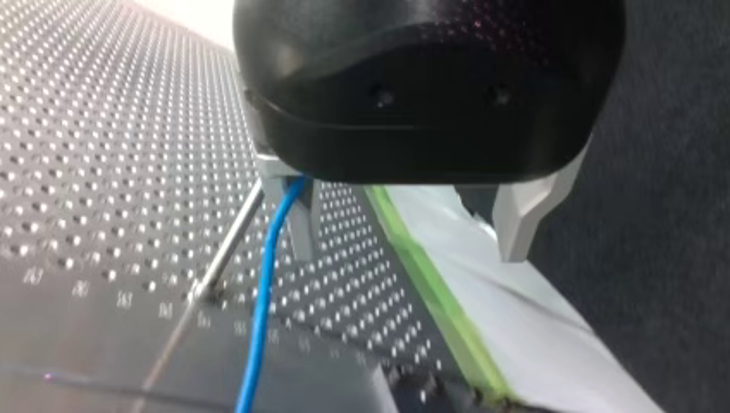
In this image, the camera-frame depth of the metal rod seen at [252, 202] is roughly 27.4 centimeters.
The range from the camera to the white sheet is 51.2 centimeters.
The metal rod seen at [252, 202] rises 7.0 centimeters from the tabletop.
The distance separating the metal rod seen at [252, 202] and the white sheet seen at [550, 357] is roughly 36.5 centimeters.
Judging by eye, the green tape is 43.1 centimeters from the camera.
